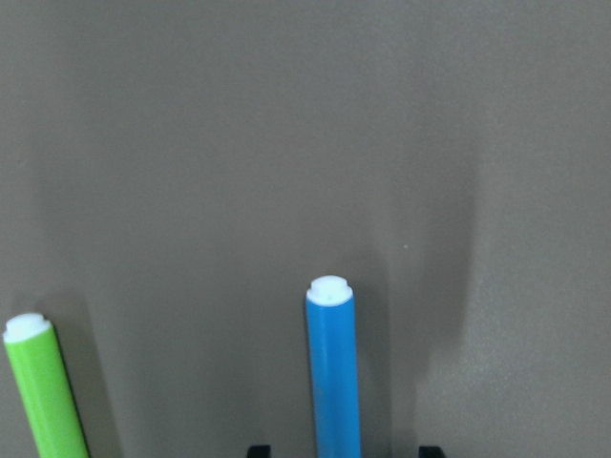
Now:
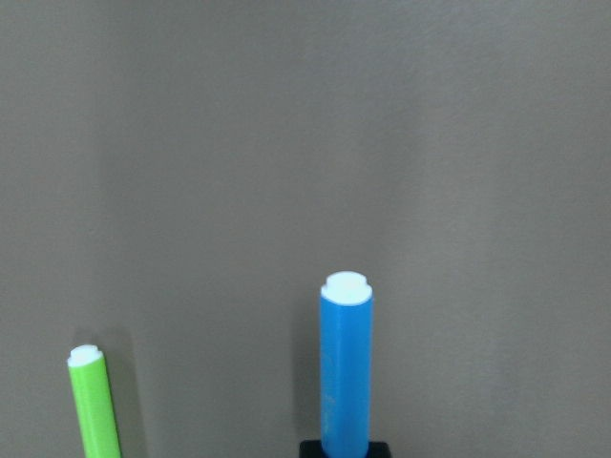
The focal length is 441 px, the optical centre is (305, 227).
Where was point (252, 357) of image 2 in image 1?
[245, 321]
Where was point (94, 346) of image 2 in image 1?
[39, 315]
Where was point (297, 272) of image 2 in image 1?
[301, 209]
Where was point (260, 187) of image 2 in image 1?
[247, 92]
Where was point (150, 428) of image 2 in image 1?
[120, 413]
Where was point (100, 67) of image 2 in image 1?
out of view
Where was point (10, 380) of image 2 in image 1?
out of view
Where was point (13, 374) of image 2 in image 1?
out of view
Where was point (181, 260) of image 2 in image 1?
[145, 197]
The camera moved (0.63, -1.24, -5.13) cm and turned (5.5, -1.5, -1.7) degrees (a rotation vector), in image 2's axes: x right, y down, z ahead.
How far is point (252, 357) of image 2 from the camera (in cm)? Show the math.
Match in image 1: (245, 321)
Lens distortion: small
Corrected for the turn = (245, 321) rotated by (-5.5, 1.5, 1.7) degrees = (252, 364)
Disparity in y = 364 - 357 = 7 px, too small to triangulate
Depth by eye ~ 21.0 cm
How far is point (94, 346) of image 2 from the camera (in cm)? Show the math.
Match in image 1: (39, 315)
Lens distortion: small
Corrected for the turn = (39, 315) rotated by (-5.5, 1.5, 1.7) degrees = (45, 350)
Disparity in x = 45 - 94 = -49 px
Pixels from centre = 45 - 305 = -260 px
Depth = (focal length * move right - pixels from centre * move ahead) / disparity = (441 * 0.63 - (-260) * (-5.13)) / (-49) = (277.83 - 1333.8) / (-49) = -1055.97 / (-49) = 21.6 cm
